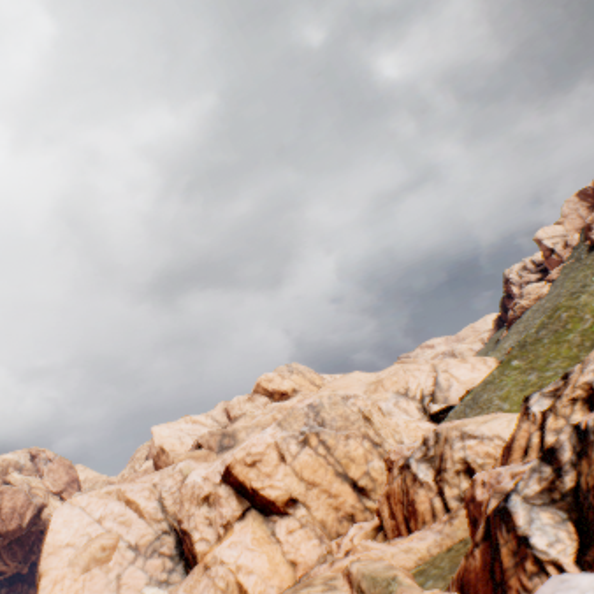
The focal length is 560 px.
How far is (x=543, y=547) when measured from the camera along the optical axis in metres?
17.8

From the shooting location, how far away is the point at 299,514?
204 ft

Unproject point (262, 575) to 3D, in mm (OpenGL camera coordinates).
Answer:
(-3916, -28033, -56293)

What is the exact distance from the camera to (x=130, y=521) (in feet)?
228

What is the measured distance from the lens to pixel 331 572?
124ft

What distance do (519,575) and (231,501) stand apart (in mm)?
51160

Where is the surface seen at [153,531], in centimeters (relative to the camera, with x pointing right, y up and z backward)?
(-1855, -2987, -6889)

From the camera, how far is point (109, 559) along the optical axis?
6627 cm

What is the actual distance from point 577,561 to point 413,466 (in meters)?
33.1

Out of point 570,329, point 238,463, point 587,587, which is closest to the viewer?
point 587,587

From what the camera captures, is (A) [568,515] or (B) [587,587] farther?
(A) [568,515]

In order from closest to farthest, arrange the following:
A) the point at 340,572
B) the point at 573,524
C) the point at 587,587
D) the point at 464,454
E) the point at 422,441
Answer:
the point at 587,587 < the point at 573,524 < the point at 340,572 < the point at 464,454 < the point at 422,441

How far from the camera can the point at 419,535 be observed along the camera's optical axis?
40615mm

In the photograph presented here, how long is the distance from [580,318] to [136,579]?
63.5 m

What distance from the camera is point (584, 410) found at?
30433mm

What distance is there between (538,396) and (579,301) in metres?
50.7

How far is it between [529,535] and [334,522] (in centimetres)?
4851

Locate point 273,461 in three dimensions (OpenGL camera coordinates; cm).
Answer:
(-335, -1932, -6582)

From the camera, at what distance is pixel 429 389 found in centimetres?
8395

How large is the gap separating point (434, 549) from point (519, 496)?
2067cm

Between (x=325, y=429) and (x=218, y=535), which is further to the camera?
(x=325, y=429)

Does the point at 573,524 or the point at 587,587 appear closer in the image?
the point at 587,587

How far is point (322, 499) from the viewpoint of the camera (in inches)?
2520
